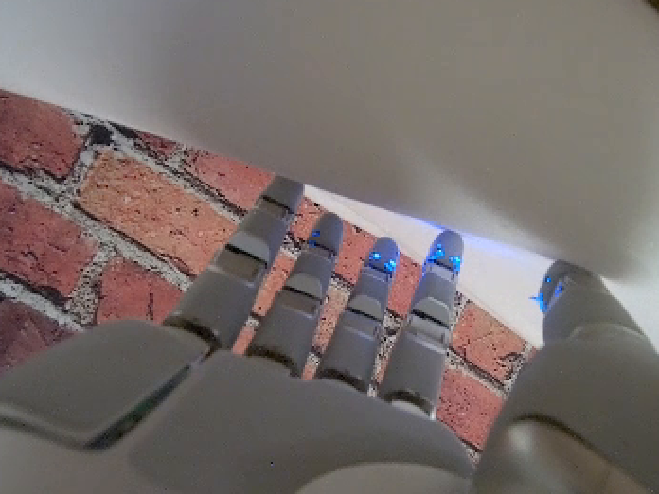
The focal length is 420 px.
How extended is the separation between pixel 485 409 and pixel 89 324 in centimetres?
36.1

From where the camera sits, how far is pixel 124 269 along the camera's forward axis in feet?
1.175

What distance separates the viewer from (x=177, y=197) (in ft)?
1.193

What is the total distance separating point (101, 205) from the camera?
358mm

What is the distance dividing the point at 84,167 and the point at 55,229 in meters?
0.050

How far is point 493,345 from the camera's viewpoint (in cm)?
40.1

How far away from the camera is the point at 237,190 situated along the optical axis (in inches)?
14.54

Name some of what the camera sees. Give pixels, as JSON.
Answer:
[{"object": "foam", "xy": [517, 78]}]

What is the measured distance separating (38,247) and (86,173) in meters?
0.063

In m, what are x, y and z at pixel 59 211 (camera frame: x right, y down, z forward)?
(-0.207, -0.024, 0.355)

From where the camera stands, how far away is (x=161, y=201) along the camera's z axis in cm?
36.2

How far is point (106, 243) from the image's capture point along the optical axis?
0.358 metres

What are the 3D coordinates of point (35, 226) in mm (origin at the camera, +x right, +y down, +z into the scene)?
(-223, -13, 352)

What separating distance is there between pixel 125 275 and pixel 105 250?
23mm

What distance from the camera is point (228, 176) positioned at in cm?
36.9
